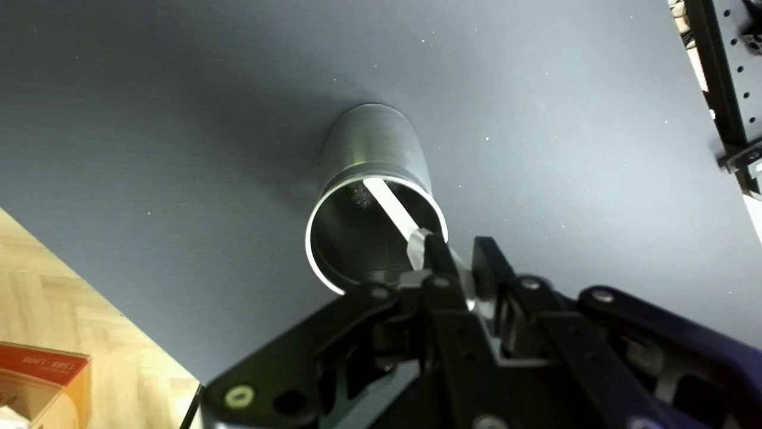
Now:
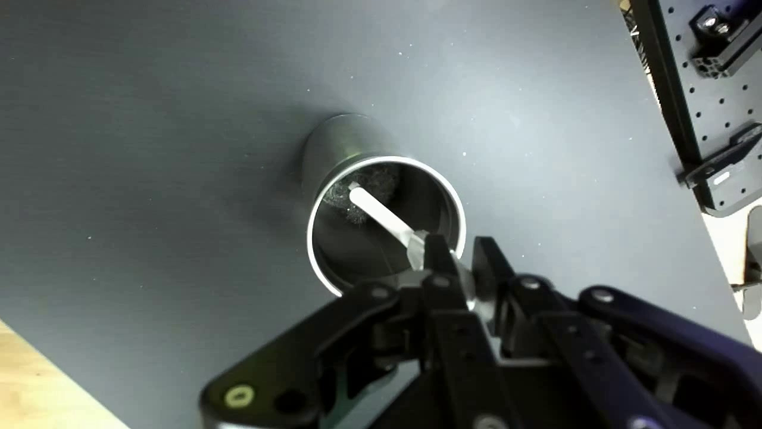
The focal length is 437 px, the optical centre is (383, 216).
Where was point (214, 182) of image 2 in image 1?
[248, 167]
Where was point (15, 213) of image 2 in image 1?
[82, 194]
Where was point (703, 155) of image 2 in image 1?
[750, 138]
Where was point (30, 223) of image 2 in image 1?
[94, 203]
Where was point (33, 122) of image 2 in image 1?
[92, 115]
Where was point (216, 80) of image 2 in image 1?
[248, 73]
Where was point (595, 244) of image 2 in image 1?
[623, 229]
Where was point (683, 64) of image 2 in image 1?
[731, 41]
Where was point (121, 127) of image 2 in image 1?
[165, 118]
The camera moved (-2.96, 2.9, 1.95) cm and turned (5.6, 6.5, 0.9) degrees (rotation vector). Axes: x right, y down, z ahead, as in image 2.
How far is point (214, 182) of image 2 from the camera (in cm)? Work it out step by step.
In image 1: (248, 167)
Lens distortion: small
Corrected for the turn = (248, 167) rotated by (-5.6, -6.5, -0.9) degrees = (192, 211)
Shift in y = 211 − 182 = 29 px
Pixels from centre = 211 − 216 = -5 px
Depth = (focal length × move down − pixels from centre × move ahead) / shift = (437 × 2.9 − (-5) × 1.95) / 29 = (1267.3 − (-9.75)) / 29 = 1277.05 / 29 = 44.0 cm
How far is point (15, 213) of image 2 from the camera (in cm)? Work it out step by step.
In image 1: (82, 194)
Lens distortion: small
Corrected for the turn = (82, 194) rotated by (-5.6, -6.5, -0.9) degrees = (2, 242)
Shift in y = 242 − 213 = 29 px
Pixels from centre = 242 − 216 = 26 px
Depth = (focal length × move down − pixels from centre × move ahead) / shift = (437 × 2.9 − 26 × 1.95) / 29 = (1267.3 − 50.7) / 29 = 1216.6 / 29 = 42.0 cm
